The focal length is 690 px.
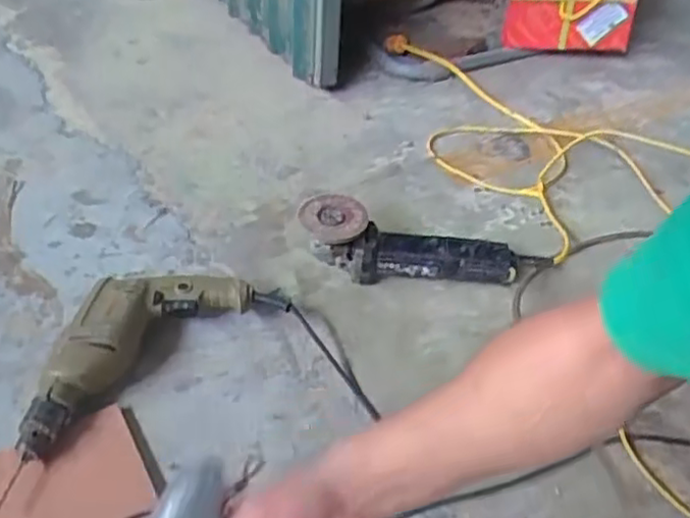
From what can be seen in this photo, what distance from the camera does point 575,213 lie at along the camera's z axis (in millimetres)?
1048

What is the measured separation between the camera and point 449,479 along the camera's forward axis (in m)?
0.462

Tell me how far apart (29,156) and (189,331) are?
51.9cm

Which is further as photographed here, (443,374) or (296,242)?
(296,242)

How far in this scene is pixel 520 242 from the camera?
1.002 m

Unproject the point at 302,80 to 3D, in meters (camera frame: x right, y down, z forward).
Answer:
(-0.082, -0.344, 1.330)

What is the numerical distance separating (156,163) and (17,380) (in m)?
0.439

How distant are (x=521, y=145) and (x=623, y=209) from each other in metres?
0.203

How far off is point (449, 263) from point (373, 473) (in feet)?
1.556

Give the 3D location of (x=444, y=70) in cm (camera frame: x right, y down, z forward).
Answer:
(19.4, -36.5, 134.4)

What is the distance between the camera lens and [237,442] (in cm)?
75.9

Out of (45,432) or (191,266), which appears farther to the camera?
(191,266)

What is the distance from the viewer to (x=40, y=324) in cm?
88.3

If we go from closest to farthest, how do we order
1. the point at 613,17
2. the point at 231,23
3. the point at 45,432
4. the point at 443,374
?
the point at 45,432 < the point at 443,374 < the point at 613,17 < the point at 231,23

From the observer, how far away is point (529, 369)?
44.7 cm

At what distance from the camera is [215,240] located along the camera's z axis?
1006mm

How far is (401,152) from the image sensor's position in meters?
1.166

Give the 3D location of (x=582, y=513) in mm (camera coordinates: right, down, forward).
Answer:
(245, 263, 715)

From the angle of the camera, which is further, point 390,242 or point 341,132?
point 341,132

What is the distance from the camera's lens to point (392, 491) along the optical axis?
0.457 meters

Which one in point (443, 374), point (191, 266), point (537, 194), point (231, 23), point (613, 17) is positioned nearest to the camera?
point (443, 374)

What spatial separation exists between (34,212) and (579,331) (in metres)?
0.894

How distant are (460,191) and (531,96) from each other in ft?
1.111
